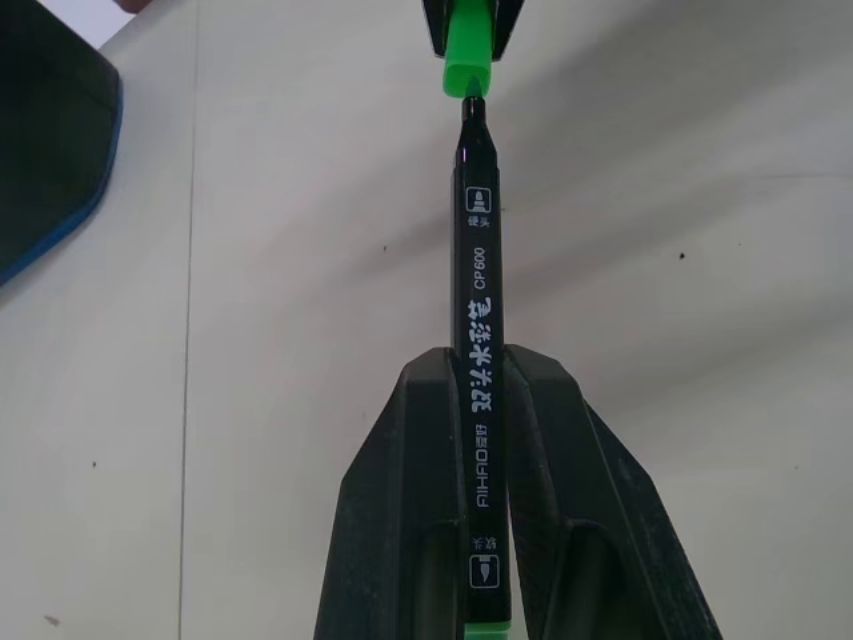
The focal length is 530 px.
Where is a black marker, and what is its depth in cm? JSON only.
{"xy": [476, 295], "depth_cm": 9.6}
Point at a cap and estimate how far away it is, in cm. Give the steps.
Position in the image: (467, 55)
Endpoints: (446, 47), (492, 50)
Apparent size = √((492 − 446)² + (50 − 47)²) = 46 px
True size ≈ 1.0 cm
Depth = focal length × true size ÷ apparent size = 530 × 1.0 ÷ 46 = 11.5 cm
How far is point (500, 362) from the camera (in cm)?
9.2
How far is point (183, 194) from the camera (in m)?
0.343
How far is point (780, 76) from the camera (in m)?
0.163
